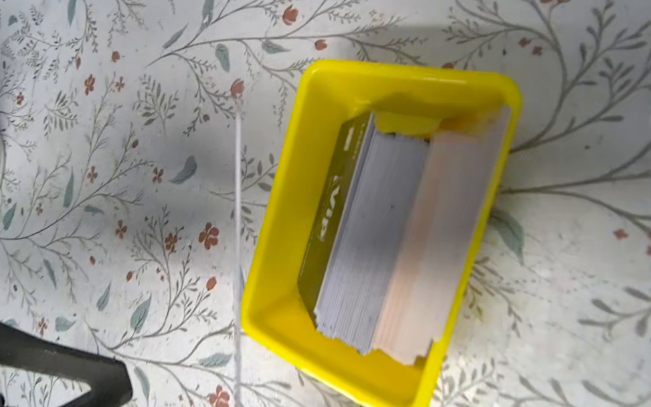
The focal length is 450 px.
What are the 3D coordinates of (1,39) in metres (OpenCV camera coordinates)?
(-0.379, -0.180, 0.466)

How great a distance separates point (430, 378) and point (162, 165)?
22.9 cm

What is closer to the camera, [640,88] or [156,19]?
[640,88]

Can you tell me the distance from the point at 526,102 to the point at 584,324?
0.290 ft

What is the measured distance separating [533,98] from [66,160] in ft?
1.192

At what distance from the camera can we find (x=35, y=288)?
38.0cm

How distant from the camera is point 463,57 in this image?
0.756 feet

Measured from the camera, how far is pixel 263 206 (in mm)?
273

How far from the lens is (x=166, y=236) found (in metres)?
0.308

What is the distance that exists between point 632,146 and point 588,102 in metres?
0.023

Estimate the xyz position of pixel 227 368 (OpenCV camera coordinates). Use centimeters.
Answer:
(-6.2, 9.6, 27.2)

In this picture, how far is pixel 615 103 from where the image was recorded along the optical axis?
203mm

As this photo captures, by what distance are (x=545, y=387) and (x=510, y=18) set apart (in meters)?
0.150

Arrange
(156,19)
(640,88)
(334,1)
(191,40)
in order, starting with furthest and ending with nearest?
(156,19) > (191,40) > (334,1) > (640,88)

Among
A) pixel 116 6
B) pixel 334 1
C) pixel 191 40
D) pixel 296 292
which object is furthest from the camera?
pixel 116 6

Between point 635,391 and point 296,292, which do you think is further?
point 296,292

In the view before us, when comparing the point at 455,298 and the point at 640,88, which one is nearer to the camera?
the point at 455,298

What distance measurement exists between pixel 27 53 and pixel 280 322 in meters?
0.415

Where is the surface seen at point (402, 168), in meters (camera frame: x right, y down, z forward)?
(0.029, -0.013, 0.192)

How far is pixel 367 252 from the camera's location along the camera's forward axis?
0.193 m

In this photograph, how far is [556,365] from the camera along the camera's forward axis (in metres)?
0.200

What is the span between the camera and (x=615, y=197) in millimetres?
199

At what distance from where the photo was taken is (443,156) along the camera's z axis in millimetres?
185
